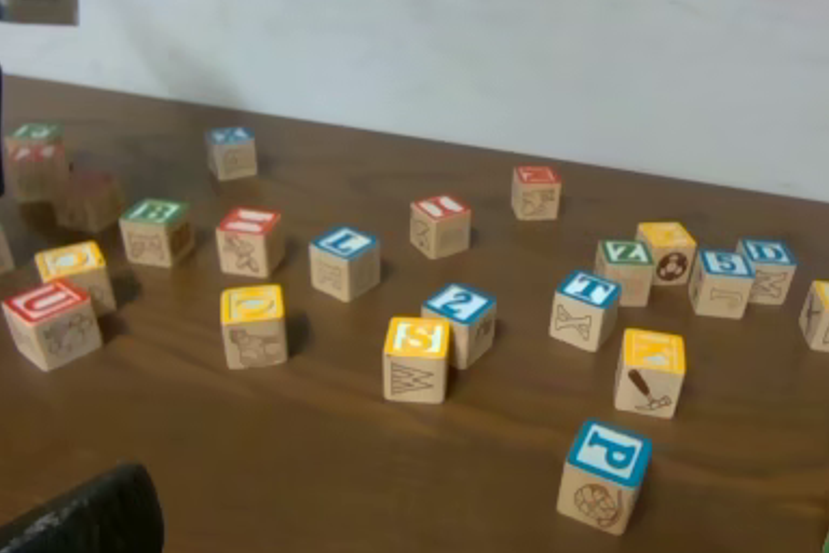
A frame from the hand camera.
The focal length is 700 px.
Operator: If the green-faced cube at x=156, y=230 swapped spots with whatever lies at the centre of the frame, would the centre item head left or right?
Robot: left
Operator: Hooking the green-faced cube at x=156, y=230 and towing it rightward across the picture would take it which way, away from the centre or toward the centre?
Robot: toward the centre
